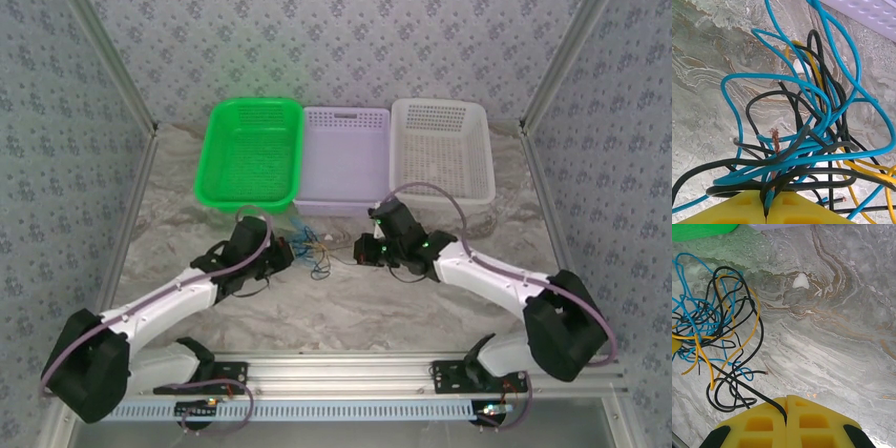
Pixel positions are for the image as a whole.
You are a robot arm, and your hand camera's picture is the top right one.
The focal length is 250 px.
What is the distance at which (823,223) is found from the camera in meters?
0.07

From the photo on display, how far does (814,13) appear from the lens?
0.755 feet

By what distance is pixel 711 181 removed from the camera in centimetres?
16.5

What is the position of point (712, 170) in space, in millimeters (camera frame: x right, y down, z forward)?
(-48, 39, 166)

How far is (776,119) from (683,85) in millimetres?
75

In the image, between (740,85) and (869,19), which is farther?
(869,19)

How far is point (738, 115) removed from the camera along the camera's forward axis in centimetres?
17.7

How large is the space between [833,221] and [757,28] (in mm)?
158

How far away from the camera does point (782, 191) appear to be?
86 millimetres

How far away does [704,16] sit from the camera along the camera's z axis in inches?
6.56

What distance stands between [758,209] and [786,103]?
0.14 meters

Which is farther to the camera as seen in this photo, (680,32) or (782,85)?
(782,85)

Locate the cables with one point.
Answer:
(803,147)

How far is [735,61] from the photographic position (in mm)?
180

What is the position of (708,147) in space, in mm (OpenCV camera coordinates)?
(-50, 24, 165)

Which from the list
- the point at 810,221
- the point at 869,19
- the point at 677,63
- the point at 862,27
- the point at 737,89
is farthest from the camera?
the point at 862,27

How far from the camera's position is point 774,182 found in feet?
0.27

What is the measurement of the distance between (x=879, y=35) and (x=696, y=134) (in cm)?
23.0
